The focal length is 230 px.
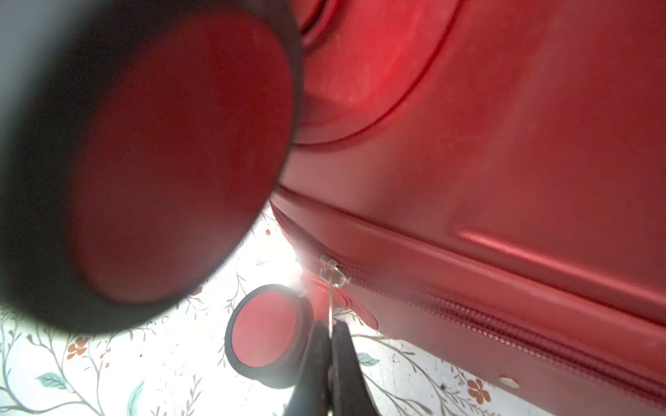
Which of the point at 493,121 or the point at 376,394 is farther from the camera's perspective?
the point at 376,394

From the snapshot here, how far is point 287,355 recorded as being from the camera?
15.5cm

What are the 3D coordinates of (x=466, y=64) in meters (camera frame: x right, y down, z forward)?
(0.029, -0.027, 0.049)

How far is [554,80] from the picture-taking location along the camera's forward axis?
4.5 centimetres

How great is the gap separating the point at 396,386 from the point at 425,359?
3.1cm

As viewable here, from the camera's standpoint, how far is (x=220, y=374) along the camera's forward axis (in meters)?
0.185

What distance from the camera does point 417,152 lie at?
0.061 meters

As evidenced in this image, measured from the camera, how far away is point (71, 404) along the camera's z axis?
0.179 metres

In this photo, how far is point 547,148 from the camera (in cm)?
4.9

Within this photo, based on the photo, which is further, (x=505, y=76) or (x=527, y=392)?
(x=527, y=392)

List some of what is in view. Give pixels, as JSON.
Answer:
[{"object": "zipper", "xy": [468, 317]}]

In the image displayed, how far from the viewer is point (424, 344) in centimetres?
16.5

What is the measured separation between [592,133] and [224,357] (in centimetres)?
24.0

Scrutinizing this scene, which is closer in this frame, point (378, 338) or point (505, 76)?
point (505, 76)

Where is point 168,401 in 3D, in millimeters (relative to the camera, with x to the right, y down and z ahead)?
(-122, 140, 176)

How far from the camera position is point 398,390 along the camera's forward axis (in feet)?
0.568

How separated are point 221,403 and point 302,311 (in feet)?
0.294

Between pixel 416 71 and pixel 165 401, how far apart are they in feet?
0.829
